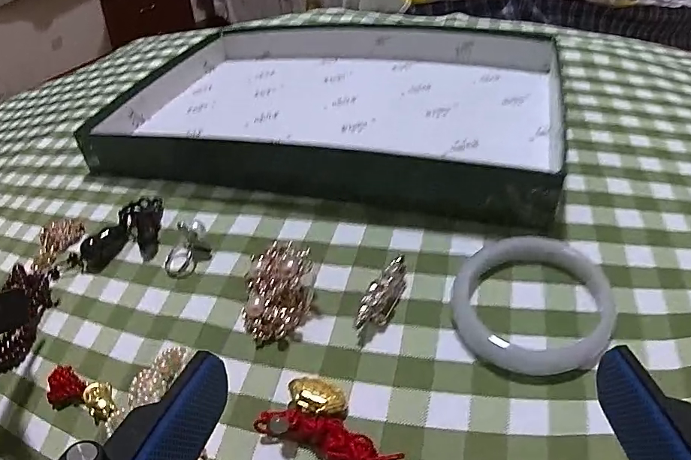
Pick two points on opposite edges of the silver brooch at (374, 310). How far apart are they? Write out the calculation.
Real span ≈ 4.0 cm
Endpoints: (359, 340), (403, 257)
Span in the image = sqrt((403 - 359)^2 + (340 - 257)^2) = 94 px
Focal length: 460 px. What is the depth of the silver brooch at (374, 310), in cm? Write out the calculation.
Depth = focal length * real span / span in the image = 460 * 4.0 / 94 = 19.6 cm
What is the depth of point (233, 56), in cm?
41.9
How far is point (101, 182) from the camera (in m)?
0.274
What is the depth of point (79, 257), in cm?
21.5
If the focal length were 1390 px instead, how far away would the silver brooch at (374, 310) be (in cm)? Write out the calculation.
Depth = focal length * real span / span in the image = 1390 * 4.0 / 94 = 59.1 cm
